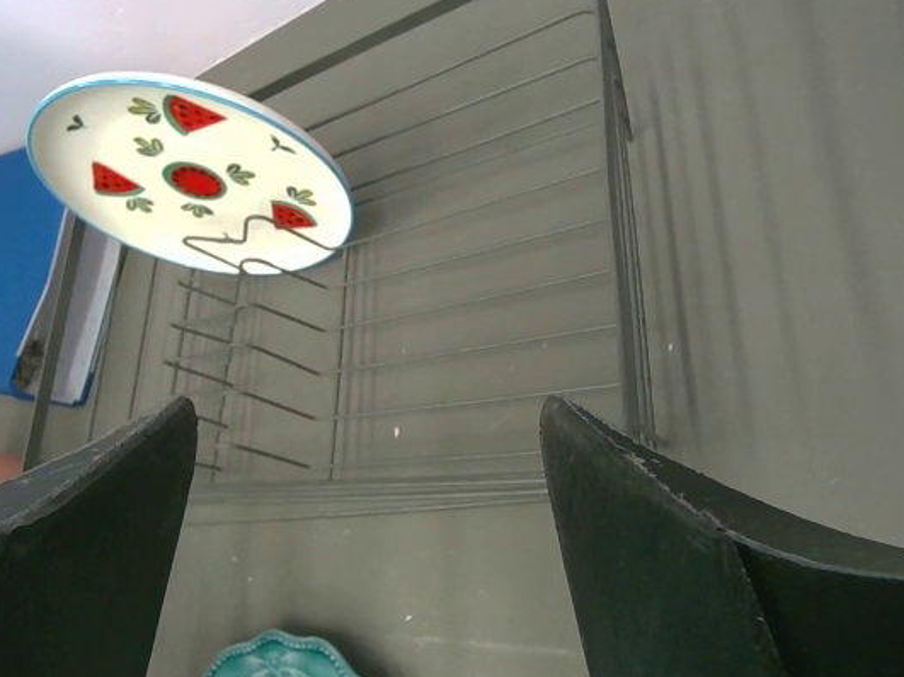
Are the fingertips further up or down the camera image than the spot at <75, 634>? In the camera image, the fingertips appear further up.
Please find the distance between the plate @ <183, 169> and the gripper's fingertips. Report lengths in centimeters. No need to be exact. My estimate: 32 centimetres.
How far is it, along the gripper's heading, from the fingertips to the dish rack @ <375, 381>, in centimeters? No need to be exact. About 17 centimetres.
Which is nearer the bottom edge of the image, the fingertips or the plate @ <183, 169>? The fingertips are closer to the bottom edge than the plate @ <183, 169>.
